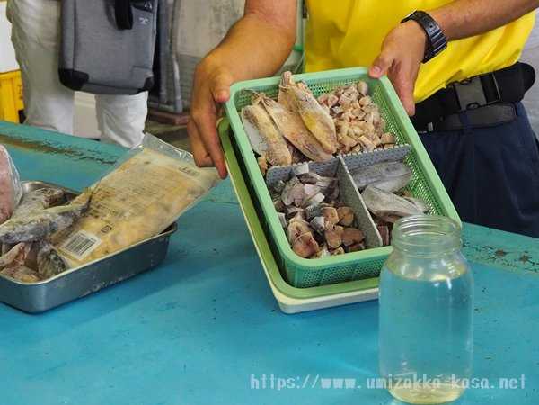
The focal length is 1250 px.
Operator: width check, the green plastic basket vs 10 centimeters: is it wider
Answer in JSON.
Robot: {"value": true}
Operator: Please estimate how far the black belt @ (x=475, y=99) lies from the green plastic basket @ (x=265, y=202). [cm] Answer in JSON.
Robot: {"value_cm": 66}
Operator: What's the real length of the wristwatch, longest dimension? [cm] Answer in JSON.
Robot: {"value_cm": 7}
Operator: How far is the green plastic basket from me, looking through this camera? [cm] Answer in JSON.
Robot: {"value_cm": 175}
